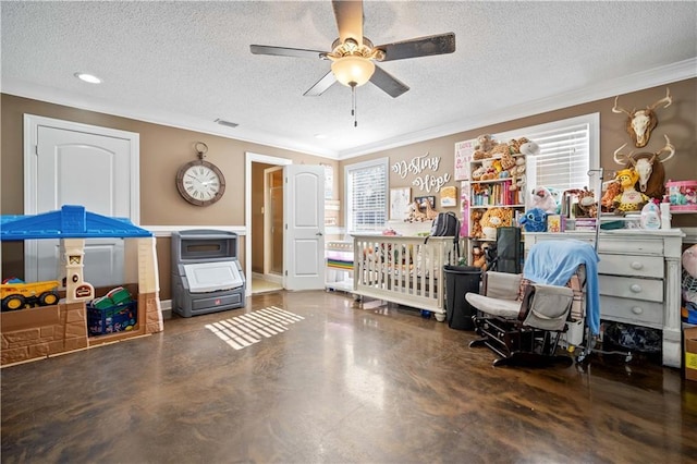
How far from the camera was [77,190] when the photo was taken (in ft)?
11.4

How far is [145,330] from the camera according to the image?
10.2ft

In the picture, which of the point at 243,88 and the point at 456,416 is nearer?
the point at 456,416

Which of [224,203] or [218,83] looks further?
[224,203]

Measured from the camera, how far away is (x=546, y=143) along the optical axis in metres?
3.54

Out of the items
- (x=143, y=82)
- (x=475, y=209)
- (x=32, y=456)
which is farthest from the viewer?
(x=475, y=209)

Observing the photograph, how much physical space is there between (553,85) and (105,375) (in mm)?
4621

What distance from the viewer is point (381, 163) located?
5.24 meters

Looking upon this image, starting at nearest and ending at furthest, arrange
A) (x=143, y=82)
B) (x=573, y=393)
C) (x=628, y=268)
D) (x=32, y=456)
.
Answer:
(x=32, y=456) → (x=573, y=393) → (x=628, y=268) → (x=143, y=82)

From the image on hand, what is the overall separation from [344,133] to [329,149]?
0.98 metres

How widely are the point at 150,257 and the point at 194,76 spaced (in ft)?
5.94

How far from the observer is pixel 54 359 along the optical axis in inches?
98.2

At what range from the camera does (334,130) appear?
15.2ft

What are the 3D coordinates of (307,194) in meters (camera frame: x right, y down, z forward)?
(-0.67, -0.62, 5.19)

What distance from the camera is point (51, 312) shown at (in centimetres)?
257

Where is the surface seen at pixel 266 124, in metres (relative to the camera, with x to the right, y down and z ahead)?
(-1.14, -1.49, 4.39)

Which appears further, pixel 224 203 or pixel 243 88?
pixel 224 203

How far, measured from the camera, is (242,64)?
278 centimetres

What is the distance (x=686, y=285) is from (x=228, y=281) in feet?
14.5

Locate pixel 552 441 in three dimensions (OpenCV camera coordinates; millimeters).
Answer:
(996, 1022, 1542)

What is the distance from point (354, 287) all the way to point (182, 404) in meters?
2.76

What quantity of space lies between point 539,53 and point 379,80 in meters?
1.38

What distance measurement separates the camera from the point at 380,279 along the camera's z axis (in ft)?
13.6
